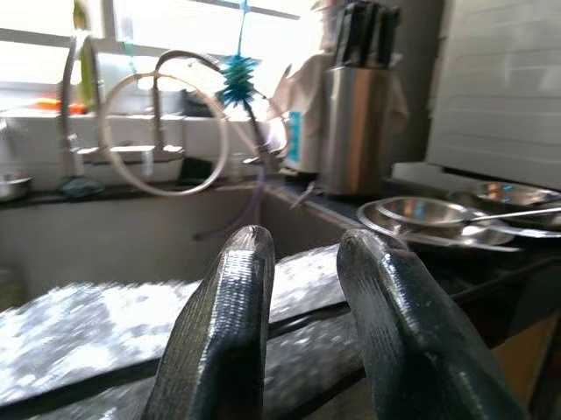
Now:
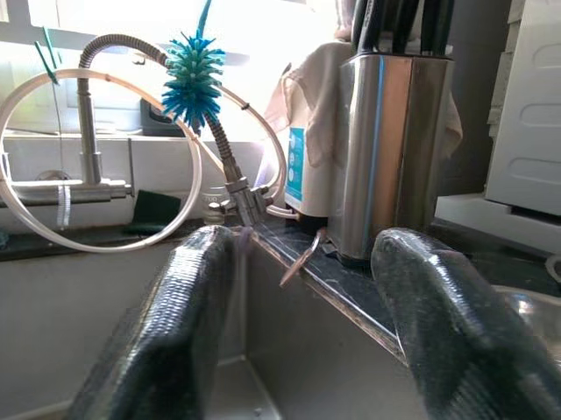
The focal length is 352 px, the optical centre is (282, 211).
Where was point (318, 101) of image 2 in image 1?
[311, 94]
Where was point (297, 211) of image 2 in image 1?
[295, 169]
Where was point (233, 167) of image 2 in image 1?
[259, 136]
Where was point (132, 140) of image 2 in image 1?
[184, 120]
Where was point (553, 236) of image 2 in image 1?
[466, 186]
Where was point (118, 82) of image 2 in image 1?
[180, 81]
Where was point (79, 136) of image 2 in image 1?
[144, 116]
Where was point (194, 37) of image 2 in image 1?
[236, 54]
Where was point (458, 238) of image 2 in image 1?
[404, 188]
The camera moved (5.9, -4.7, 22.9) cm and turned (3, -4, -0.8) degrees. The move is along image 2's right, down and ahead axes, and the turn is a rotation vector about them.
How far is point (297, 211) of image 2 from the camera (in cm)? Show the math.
In image 1: (295, 169)
Lens distortion: small
Corrected for the turn = (295, 169) rotated by (-3, 4, 0.8) degrees = (320, 188)
Shift in x = 320 − 297 = 23 px
Pixels from centre = 320 − 282 = 38 px
Depth = (focal length × move right − pixels from centre × move ahead) / shift = (352 × 5.9 − 38 × 22.9) / 23 = (2076.8 − 870.2) / 23 = 1206.6 / 23 = 52.5 cm
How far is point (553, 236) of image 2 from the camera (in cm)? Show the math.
In image 1: (466, 186)
Lens distortion: small
Corrected for the turn = (466, 186) rotated by (-3, 4, 0.8) degrees = (498, 207)
Shift in x = 498 − 553 = -55 px
Pixels from centre = 498 − 282 = 216 px
Depth = (focal length × move right − pixels from centre × move ahead) / shift = (352 × 5.9 − 216 × 22.9) / (-55) = (2076.8 − 4946.4) / (-55) = -2869.6 / (-55) = 52.2 cm
